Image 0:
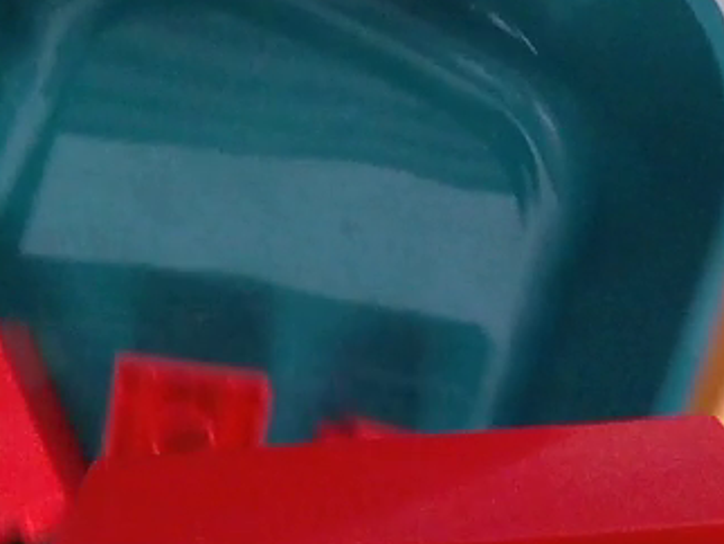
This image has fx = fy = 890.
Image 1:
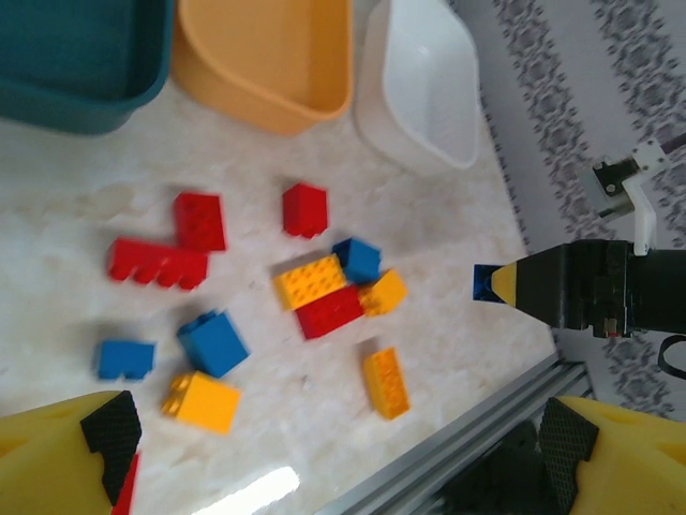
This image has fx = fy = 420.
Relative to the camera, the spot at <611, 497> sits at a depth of 3 in.
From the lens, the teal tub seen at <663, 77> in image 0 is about 7 in away.
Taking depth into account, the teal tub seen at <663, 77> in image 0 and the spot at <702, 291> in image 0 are 2 in apart.
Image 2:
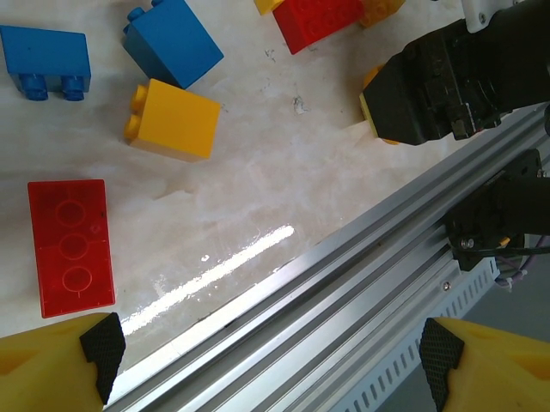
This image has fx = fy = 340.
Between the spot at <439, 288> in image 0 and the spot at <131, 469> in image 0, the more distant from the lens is the spot at <439, 288> in image 0.
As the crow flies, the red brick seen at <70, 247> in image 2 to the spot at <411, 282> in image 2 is 11 in.
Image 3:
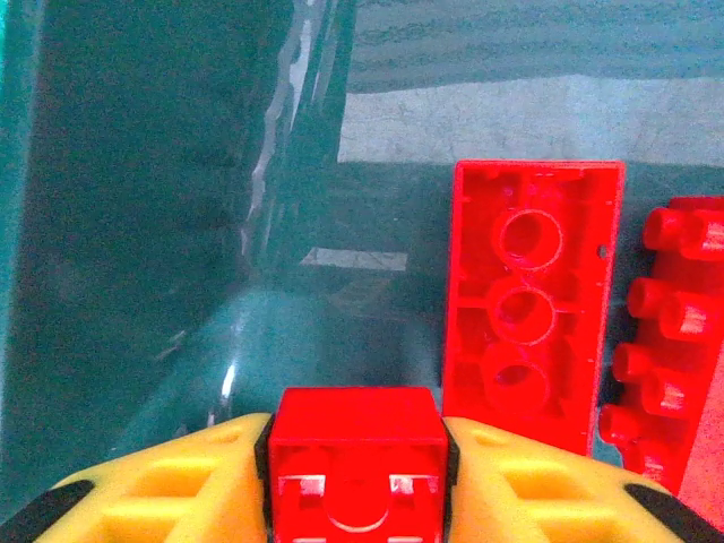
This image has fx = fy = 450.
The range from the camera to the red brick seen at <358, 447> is 3 in.
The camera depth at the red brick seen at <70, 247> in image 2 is 6 in.
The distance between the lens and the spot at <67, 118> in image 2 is 7 in.
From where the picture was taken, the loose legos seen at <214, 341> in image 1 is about 12 in away.
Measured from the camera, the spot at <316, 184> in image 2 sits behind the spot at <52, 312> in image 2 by 4 in.
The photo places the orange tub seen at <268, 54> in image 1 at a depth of 17 in.
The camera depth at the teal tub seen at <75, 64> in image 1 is 12 in.
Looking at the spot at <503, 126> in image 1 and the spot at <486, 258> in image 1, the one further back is the spot at <503, 126> in image 1.
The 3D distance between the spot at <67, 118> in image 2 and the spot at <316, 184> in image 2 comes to 7 in.
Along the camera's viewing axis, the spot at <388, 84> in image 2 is 9 in out.
